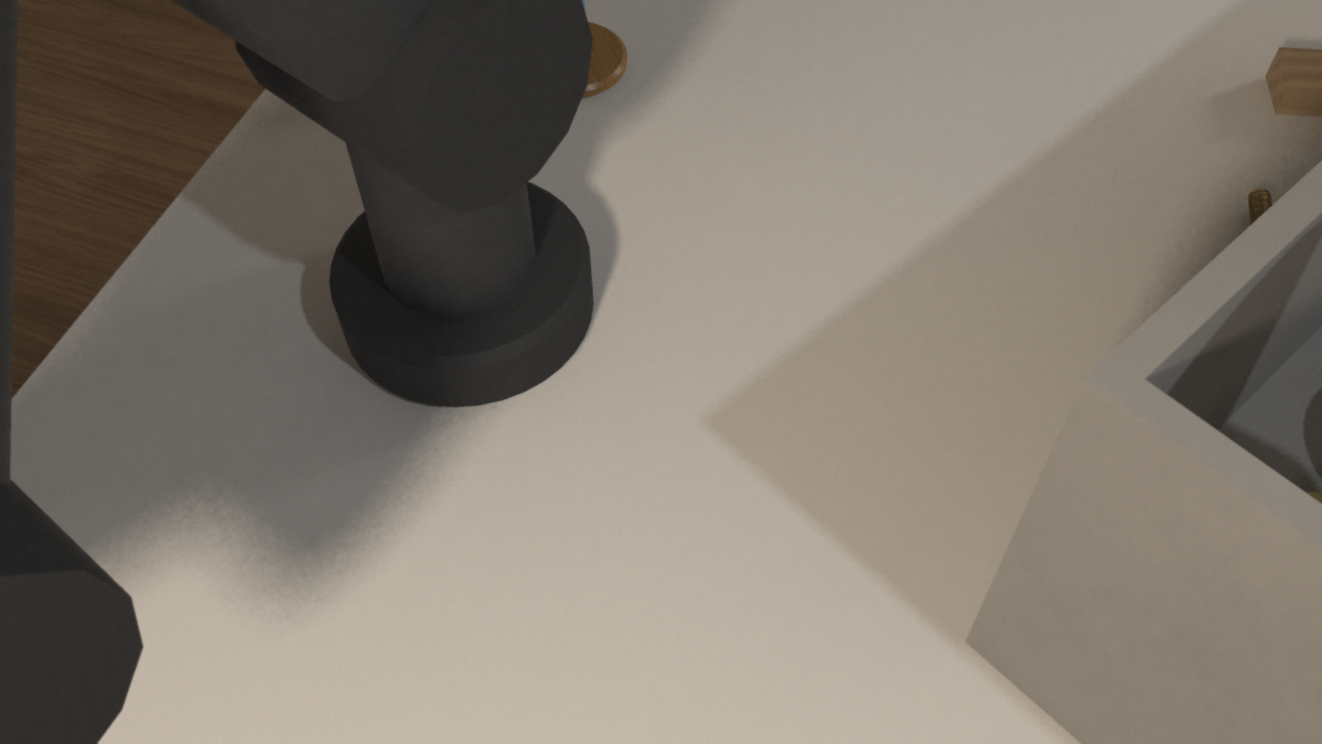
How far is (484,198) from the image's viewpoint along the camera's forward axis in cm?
45.2

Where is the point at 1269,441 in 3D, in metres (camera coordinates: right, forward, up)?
(0.252, 0.523, -0.029)

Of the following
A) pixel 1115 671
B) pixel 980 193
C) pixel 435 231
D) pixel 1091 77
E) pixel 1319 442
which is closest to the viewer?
pixel 1115 671

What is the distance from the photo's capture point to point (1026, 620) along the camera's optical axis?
17.02 inches

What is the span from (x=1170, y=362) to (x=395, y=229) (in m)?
0.28

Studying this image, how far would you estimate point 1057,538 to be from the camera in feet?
1.28

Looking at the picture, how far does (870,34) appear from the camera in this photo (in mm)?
682

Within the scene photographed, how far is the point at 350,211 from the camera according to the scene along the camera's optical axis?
60.8cm

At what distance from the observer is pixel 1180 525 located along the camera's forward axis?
34.2 centimetres

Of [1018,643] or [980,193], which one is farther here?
[980,193]

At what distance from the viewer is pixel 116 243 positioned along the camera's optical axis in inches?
59.25

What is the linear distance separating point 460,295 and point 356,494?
9.2cm

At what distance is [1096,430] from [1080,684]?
12.5cm

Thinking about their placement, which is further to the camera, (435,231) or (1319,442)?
(1319,442)

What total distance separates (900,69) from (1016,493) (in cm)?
25.9

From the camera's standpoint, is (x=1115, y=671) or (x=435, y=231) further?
(x=435, y=231)

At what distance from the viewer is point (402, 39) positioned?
39.6 centimetres

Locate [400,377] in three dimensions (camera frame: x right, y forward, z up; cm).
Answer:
(-10.8, 52.5, -0.2)

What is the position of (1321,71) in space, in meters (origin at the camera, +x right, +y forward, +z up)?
(0.330, 0.631, 0.150)

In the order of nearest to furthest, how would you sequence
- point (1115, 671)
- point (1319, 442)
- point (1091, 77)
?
point (1115, 671) → point (1319, 442) → point (1091, 77)

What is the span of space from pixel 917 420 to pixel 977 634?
103mm

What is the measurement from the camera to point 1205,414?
1.534ft

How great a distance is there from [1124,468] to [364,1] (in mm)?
256
